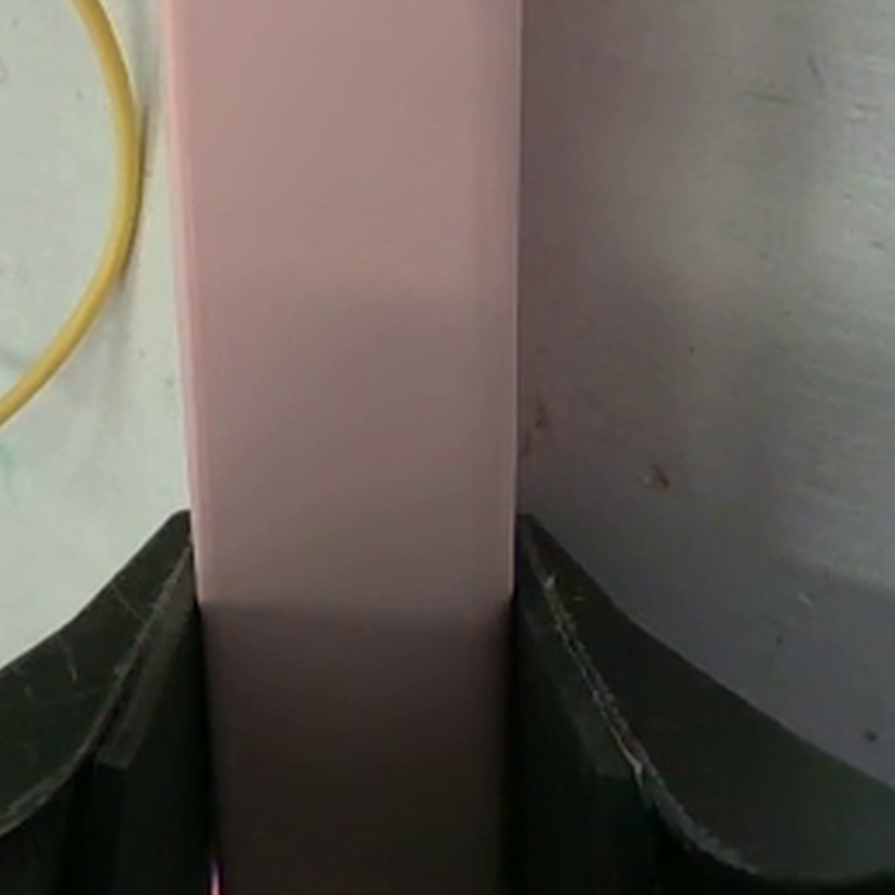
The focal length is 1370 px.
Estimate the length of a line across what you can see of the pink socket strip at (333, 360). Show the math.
Physical span ≈ 2.5 cm
Endpoints: (185, 360), (515, 360)
Span in the image = 515 - 185 = 330 px
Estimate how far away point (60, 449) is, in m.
0.200
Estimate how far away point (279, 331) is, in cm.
10.3
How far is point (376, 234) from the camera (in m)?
0.101
